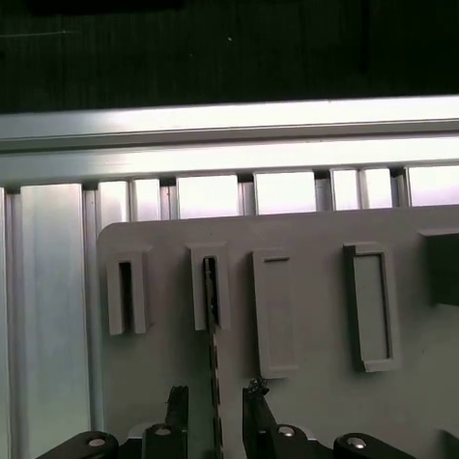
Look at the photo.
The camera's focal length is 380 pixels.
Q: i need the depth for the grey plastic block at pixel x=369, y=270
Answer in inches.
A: ~7.0 inches
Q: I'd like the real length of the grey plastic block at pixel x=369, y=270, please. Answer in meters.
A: ~0.059 meters
